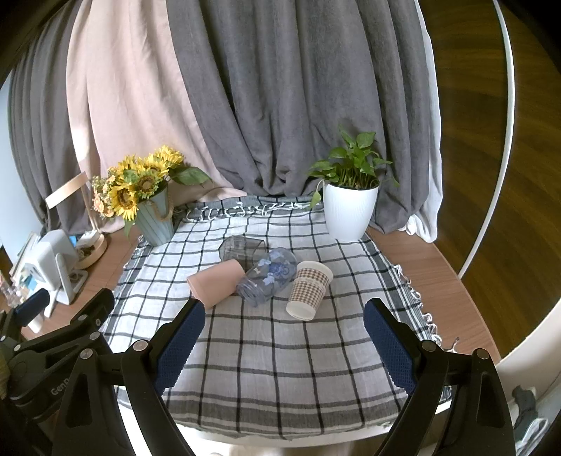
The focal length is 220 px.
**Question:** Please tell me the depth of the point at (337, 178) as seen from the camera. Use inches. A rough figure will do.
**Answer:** I'd estimate 18 inches.

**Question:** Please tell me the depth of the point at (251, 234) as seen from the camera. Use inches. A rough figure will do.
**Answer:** I'd estimate 23 inches.

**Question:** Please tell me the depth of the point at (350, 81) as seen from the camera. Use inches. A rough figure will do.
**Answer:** I'd estimate 16 inches.

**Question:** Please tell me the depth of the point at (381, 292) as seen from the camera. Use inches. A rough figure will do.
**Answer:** I'd estimate 16 inches.

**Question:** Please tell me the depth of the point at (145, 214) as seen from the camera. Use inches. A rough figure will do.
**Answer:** I'd estimate 19 inches.

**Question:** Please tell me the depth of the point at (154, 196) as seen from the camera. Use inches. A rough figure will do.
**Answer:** I'd estimate 19 inches.

